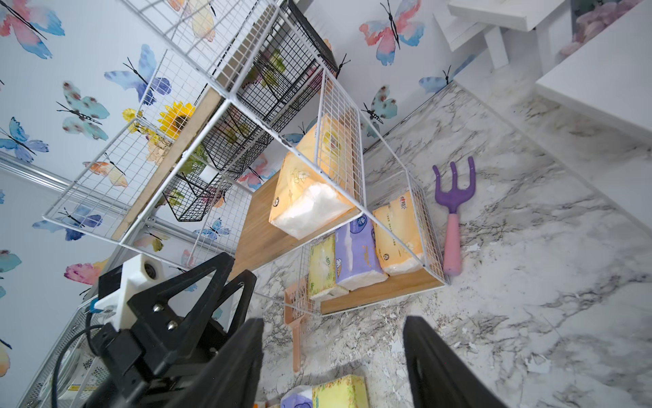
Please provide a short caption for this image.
Wire rack and garden fork on marbled surface

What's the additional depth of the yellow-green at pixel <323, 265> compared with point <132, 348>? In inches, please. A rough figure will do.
Depth difference is 14 in.

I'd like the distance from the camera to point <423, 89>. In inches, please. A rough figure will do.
24 in or so.

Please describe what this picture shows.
A tilted view from a gripper camera shows a white wire rack holding soft plastic-wrapped packs on a marble-patterned surface, with a small purple and pink hand fork nearby and butterfly decorations on the wall behind.

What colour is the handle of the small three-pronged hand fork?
The handle is pink.

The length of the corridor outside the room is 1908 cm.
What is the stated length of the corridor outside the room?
1908 cm

